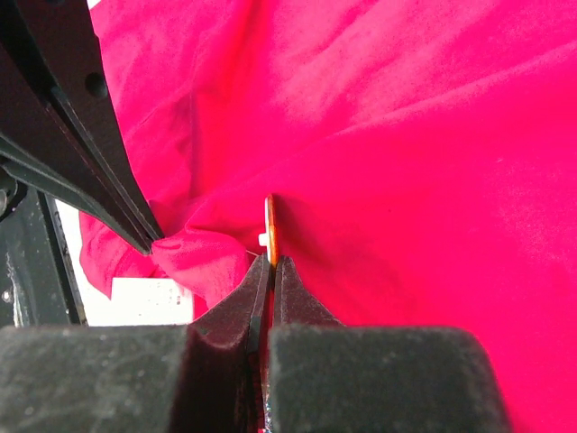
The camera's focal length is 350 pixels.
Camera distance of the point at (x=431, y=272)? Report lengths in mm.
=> 155 mm.
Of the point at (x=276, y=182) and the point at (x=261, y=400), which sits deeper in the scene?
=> The point at (x=276, y=182).
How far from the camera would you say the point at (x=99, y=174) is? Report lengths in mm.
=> 145 mm.
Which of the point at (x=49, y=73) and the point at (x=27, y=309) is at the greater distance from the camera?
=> The point at (x=27, y=309).
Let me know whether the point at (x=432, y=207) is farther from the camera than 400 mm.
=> No.
